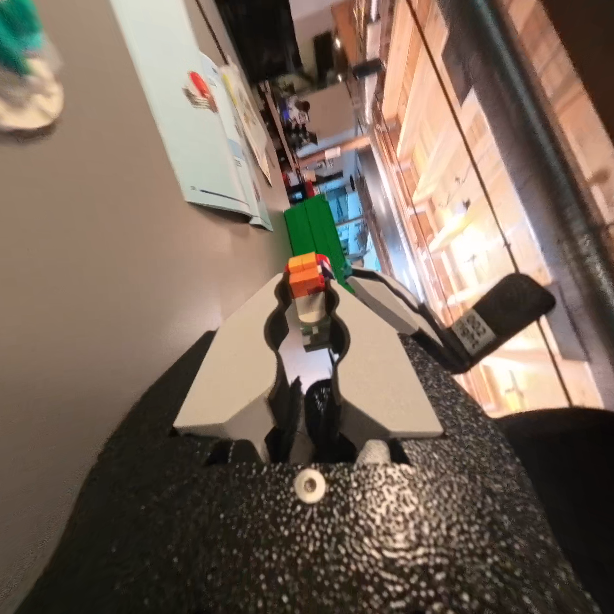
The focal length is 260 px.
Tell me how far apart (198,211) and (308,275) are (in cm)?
8.8

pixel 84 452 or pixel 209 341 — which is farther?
pixel 209 341

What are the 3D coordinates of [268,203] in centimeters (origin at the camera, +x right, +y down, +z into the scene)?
(-6.5, -17.6, 43.6)

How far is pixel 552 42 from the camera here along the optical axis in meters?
2.505

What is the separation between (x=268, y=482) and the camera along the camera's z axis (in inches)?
1.97

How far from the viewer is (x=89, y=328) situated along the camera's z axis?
77 millimetres

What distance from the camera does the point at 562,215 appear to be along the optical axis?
198.8 cm

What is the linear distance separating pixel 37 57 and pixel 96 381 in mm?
98

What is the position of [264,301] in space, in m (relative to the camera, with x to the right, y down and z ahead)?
(-0.018, -0.003, 0.111)

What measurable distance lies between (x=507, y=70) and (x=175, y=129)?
3.259 metres

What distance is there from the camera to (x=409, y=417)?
0.218 ft

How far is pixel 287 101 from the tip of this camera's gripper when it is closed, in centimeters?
446.0

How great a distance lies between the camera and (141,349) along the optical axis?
93 mm

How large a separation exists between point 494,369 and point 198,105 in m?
5.957

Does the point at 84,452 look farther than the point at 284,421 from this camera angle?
No

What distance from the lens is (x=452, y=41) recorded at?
2621 millimetres

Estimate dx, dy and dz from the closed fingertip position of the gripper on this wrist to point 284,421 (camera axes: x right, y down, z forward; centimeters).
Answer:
(-1.8, 10.9, 5.7)

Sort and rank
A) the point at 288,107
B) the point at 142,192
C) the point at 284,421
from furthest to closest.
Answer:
1. the point at 288,107
2. the point at 284,421
3. the point at 142,192

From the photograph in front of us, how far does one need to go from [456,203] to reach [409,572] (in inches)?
231.56

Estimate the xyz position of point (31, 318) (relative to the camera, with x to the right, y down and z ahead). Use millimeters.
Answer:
(-68, 3, 63)

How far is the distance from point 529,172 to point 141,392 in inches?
119.49

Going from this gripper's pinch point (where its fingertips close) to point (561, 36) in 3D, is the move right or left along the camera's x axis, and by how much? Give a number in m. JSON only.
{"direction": "right", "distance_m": 1.862}

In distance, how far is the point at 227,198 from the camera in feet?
0.648

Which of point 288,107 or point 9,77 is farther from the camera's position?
point 288,107

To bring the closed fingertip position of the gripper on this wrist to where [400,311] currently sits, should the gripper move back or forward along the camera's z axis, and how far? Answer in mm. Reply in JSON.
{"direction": "forward", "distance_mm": 36}

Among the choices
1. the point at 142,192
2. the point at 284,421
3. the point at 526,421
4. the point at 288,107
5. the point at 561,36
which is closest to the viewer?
the point at 142,192

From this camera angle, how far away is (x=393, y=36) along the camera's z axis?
15.619 ft
